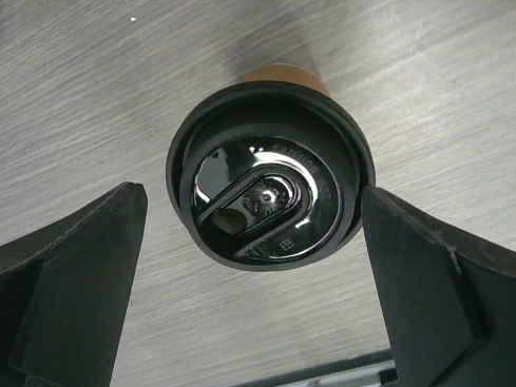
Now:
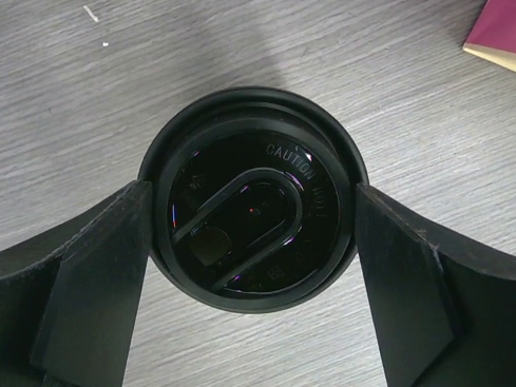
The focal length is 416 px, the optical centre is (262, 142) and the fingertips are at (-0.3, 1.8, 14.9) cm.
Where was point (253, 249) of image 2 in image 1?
[267, 226]
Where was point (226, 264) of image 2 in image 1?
[245, 236]
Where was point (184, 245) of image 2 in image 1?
[207, 223]
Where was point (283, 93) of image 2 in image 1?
[291, 86]
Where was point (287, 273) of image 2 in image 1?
[297, 245]
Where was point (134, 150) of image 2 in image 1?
[175, 112]
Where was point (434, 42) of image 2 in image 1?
out of view
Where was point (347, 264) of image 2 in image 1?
[353, 234]
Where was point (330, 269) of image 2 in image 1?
[337, 240]
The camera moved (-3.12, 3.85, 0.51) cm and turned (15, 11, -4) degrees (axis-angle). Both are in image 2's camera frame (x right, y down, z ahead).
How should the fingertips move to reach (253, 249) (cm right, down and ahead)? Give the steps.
Match in image 1: (267, 226)
Lens distortion: small
Without the rotation = (267, 226) rotated by (-15, -11, 4) degrees = (172, 349)
Parallax in y = 349 − 249 = 100 px
Pixels from centre = 349 − 142 = 207 px
Depth = (focal length × move down − pixels from centre × move ahead) / parallax = (416 × 3.85 − 207 × 0.51) / 100 = (1601.6 − 105.57) / 100 = 1496.03 / 100 = 15.0 cm
Right of the camera = (x − centre x) × depth / focal length = (253 − 262) × 15.0 / 416 = -0.3 cm
Down from the camera = (y − centre y) × depth / focal length = (249 − 142) × 15.0 / 416 = 3.9 cm
Offset = (right, down, depth) − fingertips = (-0.3, 3.9, 15.0) − (-0.3, 1.8, 14.9) = (0.0, 2.1, 0.1) cm
If I closed now, would that point be between the fingertips? maybe
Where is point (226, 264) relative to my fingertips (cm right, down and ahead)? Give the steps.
Match in image 1: (245, 236)
Lens distortion: small
Without the rotation = (245, 236) rotated by (-15, -11, 4) degrees = (145, 361)
Parallax in y = 361 − 264 = 97 px
Pixels from centre = 361 − 142 = 219 px
Depth = (focal length × move down − pixels from centre × move ahead) / parallax = (416 × 3.85 − 219 × 0.51) / 97 = (1601.6 − 111.69) / 97 = 1489.91 / 97 = 15.4 cm
Right of the camera = (x − centre x) × depth / focal length = (226 − 262) × 15.4 / 416 = -1.3 cm
Down from the camera = (y − centre y) × depth / focal length = (264 − 142) × 15.4 / 416 = 4.5 cm
Offset = (right, down, depth) − fingertips = (-1.3, 4.5, 15.4) − (-0.3, 1.8, 14.9) = (-1.0, 2.7, 0.5) cm
If I closed now, would that point be between the fingertips? no
